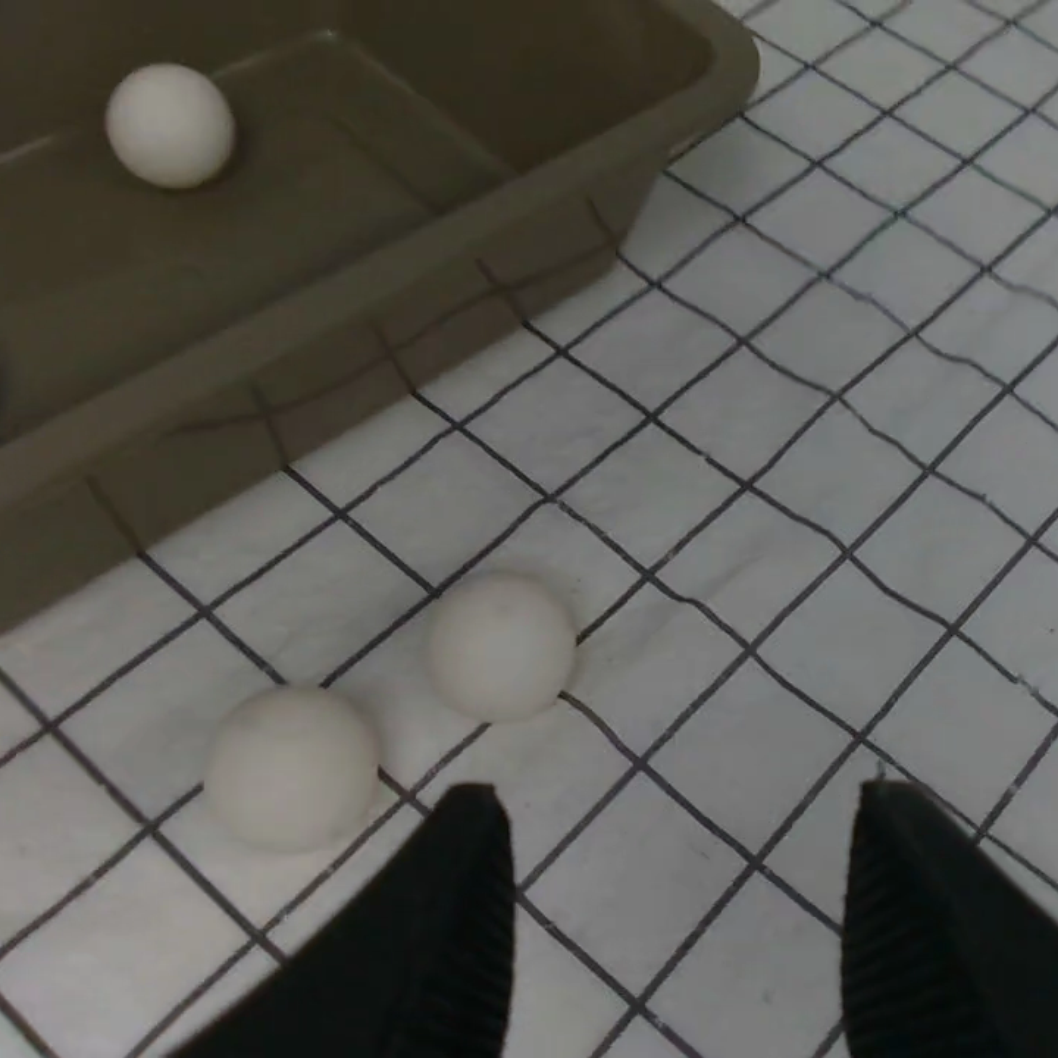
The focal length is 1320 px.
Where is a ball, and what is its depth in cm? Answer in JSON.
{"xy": [171, 115], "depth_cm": 43.2}
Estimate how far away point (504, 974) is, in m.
0.11
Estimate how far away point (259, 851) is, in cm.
32.9
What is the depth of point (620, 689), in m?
0.37
